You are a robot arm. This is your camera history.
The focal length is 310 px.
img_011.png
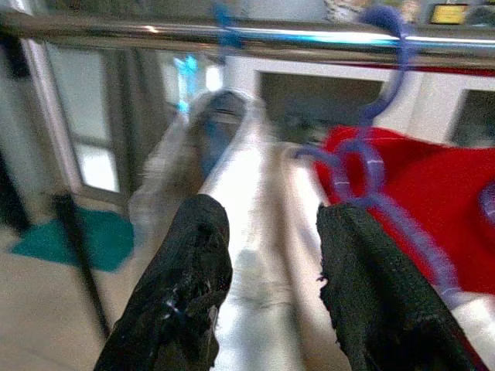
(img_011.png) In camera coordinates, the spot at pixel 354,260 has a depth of 0.07 m.
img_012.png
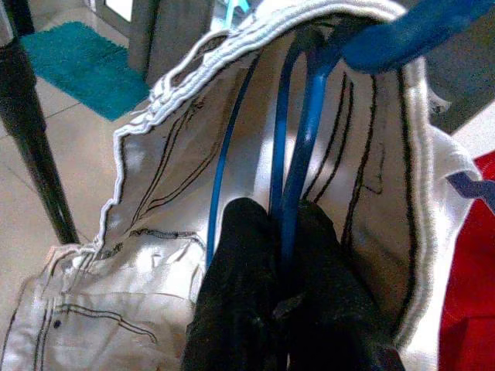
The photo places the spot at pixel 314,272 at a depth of 0.06 m.
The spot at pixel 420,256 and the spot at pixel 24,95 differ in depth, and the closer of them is the spot at pixel 420,256.
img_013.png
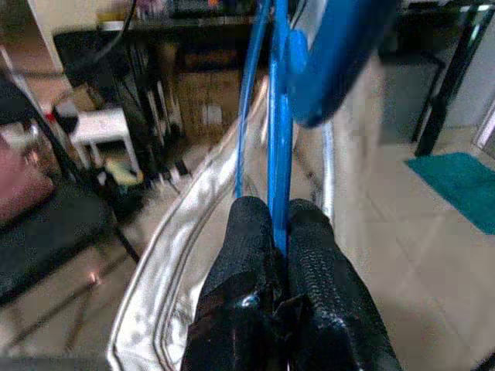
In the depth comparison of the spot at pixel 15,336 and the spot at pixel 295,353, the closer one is the spot at pixel 295,353.
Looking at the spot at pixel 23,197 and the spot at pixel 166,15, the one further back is the spot at pixel 166,15.
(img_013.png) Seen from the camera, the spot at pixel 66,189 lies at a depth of 0.92 m.
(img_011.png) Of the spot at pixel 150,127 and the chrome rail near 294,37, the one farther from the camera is the spot at pixel 150,127.
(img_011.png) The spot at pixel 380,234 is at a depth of 0.07 m.
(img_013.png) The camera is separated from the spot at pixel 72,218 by 0.85 m.
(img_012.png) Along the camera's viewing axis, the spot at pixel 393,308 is 0.06 m out.
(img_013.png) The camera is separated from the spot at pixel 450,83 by 1.23 m.
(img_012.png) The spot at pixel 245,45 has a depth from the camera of 0.07 m.
